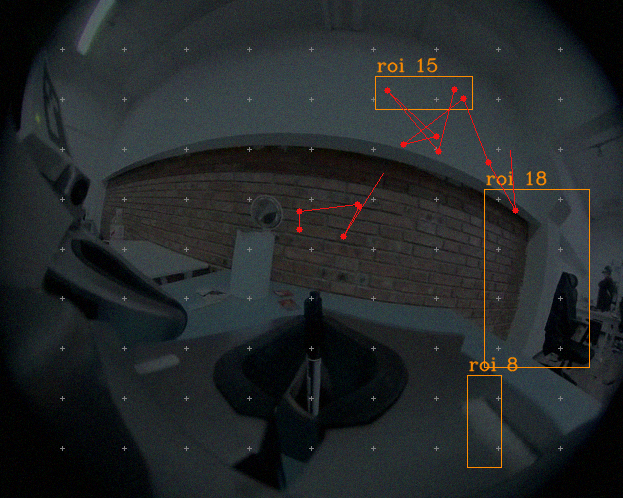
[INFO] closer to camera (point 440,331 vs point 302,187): point 440,331
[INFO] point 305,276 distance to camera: 65.0 centimetres
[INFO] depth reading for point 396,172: 60.4 centimetres
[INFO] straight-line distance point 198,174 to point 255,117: 50.7 centimetres
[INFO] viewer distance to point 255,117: 54.3 centimetres
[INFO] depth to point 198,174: 72.4 centimetres
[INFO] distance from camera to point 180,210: 73.9 centimetres
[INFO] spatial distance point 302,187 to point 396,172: 45.6 centimetres
